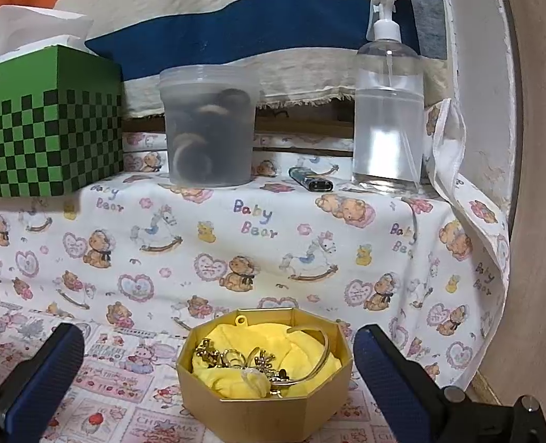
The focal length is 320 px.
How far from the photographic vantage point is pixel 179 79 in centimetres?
23.2

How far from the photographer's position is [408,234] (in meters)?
0.255

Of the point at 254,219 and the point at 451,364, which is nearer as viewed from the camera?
the point at 254,219

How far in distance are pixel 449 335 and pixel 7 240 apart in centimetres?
48.3

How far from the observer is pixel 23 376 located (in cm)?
5.6

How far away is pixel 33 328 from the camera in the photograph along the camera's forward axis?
0.796 ft

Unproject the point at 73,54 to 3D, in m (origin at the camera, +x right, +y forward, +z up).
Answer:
(-0.165, 0.208, 0.150)

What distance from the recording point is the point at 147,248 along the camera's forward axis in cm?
26.1

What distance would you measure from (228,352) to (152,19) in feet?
1.100

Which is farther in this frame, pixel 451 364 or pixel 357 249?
pixel 451 364

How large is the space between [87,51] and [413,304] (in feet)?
1.296

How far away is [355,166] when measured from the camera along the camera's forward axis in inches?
11.55

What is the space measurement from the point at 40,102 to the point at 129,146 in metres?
0.145

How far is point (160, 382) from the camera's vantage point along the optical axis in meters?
0.217

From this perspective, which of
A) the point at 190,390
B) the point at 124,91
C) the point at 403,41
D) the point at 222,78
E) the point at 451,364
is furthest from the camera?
the point at 124,91

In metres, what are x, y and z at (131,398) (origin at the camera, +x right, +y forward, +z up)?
(-0.101, 0.194, -0.133)

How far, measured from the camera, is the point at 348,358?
0.650 feet

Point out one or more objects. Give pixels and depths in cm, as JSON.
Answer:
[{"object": "raised shelf", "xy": [368, 205], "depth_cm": 24.9}, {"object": "yellow cloth", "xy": [306, 351], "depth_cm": 23.6}, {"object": "gold box", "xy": [264, 403], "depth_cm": 15.7}, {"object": "plastic tub", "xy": [207, 127], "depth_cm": 25.1}, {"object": "spray bottle", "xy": [389, 101], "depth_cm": 27.3}]
